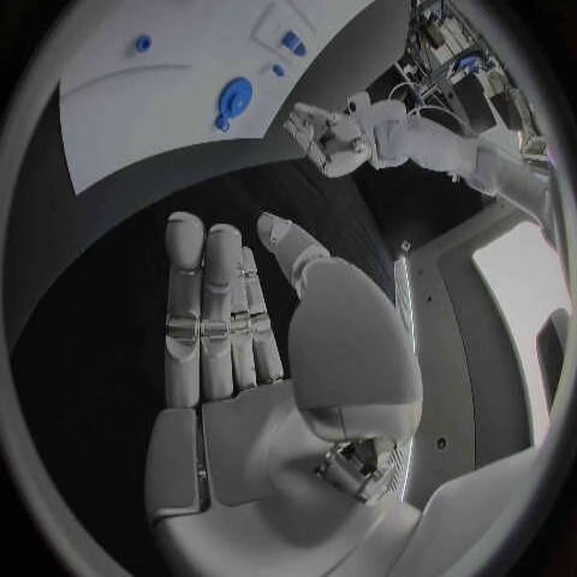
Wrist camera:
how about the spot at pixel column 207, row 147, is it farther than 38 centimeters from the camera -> no
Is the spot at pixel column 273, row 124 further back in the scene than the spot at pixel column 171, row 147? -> yes
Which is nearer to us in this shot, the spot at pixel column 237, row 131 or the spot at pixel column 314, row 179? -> the spot at pixel column 237, row 131
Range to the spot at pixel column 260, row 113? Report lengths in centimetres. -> 25.7 centimeters
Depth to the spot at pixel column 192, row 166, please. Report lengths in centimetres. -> 25.1 centimeters
